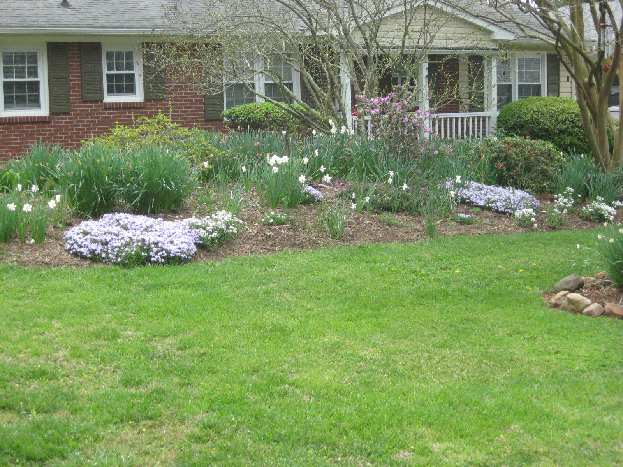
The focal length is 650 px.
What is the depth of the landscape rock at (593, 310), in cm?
532.2
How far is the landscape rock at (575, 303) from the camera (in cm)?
542.2
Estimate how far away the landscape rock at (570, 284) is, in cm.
585.2
